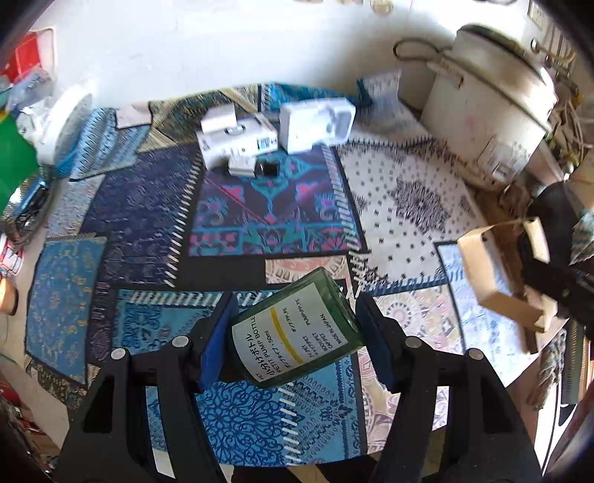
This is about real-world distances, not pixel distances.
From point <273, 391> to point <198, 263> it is 148 mm.
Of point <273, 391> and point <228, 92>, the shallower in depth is point <273, 391>.
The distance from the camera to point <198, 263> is 224 mm.
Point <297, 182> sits 293 mm from the camera.
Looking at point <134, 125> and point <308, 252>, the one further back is point <134, 125>.
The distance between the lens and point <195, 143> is 332 mm.
